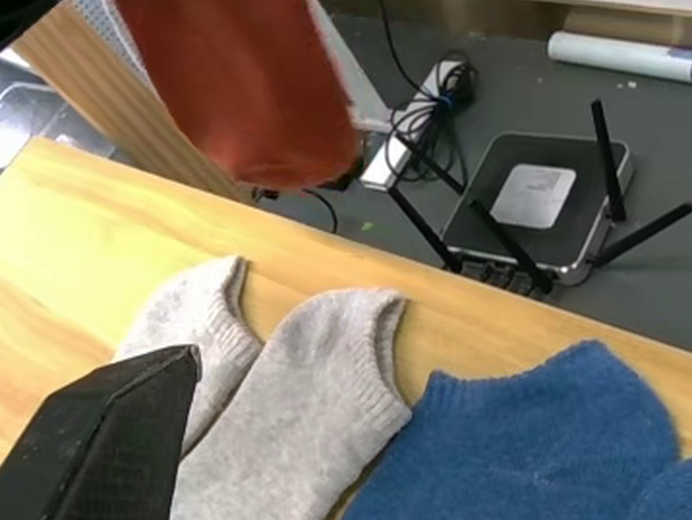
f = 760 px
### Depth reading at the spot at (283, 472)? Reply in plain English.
The distance between the lens and the spot at (283, 472) is 31 cm.

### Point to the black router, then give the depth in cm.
(540, 200), 109 cm

